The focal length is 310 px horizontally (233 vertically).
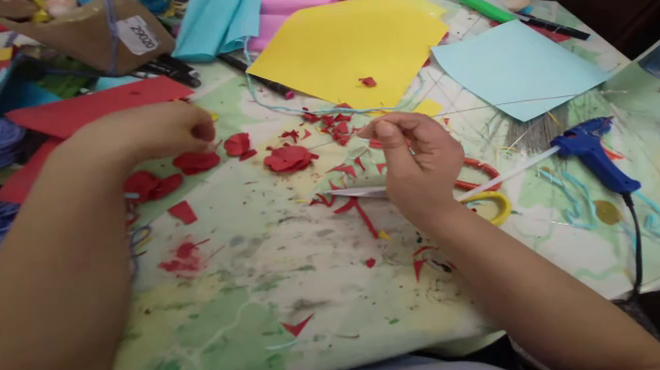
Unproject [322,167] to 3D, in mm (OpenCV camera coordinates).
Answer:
(-8, -29, 378)

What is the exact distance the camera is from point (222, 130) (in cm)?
41.0

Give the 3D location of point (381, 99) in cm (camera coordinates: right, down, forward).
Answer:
(7.0, -15.6, 41.2)

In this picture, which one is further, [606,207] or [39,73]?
[39,73]

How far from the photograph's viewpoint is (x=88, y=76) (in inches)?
17.57

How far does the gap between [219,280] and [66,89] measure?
15.04 inches

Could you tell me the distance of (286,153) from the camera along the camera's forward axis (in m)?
0.380

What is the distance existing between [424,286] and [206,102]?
15.29 inches

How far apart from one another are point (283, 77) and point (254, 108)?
0.068 meters

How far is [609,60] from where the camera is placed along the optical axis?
413 millimetres

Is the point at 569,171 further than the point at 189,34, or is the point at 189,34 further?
the point at 189,34

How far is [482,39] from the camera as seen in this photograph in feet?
1.458

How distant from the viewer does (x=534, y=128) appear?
370mm

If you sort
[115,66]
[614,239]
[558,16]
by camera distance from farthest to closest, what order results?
1. [558,16]
2. [115,66]
3. [614,239]

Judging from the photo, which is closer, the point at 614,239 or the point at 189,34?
the point at 614,239

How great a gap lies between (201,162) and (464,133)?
32.2 cm

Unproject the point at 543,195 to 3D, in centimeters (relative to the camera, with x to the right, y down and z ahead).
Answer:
(24.5, 1.9, 34.5)

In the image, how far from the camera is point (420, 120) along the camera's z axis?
0.215 meters

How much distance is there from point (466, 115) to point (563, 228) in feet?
0.677

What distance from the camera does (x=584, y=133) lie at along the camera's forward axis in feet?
1.113

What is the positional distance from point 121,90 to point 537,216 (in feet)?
1.761

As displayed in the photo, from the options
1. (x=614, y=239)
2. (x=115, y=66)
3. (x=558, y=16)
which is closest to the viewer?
(x=614, y=239)

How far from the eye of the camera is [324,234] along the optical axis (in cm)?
35.1
